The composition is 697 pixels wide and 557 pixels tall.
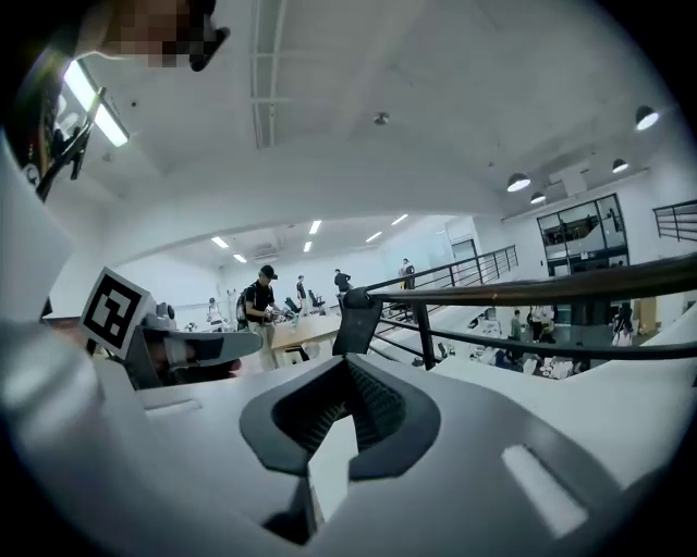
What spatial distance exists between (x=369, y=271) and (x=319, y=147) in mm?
5108

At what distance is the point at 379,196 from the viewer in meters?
2.634

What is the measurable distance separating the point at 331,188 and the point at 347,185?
284mm

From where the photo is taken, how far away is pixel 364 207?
2.547 meters

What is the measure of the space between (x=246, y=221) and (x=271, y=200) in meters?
0.440

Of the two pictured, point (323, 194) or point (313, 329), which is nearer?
point (313, 329)

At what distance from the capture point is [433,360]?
0.850 m

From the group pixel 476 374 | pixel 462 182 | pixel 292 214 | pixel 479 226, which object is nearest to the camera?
pixel 476 374

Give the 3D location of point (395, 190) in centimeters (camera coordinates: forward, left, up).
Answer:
(274.9, -84.8, 157.3)

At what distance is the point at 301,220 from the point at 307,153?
3.548 ft

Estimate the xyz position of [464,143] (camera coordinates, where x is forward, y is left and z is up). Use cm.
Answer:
(244.8, -240.7, 280.7)

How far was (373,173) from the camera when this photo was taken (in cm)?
254.5

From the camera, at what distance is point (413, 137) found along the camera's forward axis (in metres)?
2.420

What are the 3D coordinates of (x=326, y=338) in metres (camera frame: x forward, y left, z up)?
(1.434, 0.212, -0.566)

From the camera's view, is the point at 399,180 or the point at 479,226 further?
the point at 479,226

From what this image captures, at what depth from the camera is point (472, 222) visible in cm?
446.4

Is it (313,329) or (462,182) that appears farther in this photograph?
(462,182)

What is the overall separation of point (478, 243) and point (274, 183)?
18.790ft

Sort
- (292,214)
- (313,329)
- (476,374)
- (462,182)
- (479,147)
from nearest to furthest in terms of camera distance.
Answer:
1. (476,374)
2. (313,329)
3. (292,214)
4. (479,147)
5. (462,182)

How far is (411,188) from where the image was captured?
113.13 inches

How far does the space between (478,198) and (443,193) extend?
1719mm

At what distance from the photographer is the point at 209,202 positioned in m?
1.708

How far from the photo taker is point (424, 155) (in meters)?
2.855
